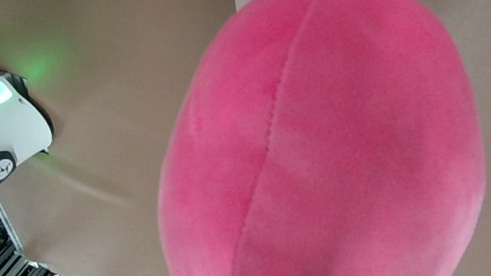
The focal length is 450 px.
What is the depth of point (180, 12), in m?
0.560
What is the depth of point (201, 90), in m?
0.172
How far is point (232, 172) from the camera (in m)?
0.151
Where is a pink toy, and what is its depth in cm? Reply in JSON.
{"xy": [324, 179], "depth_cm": 14.6}
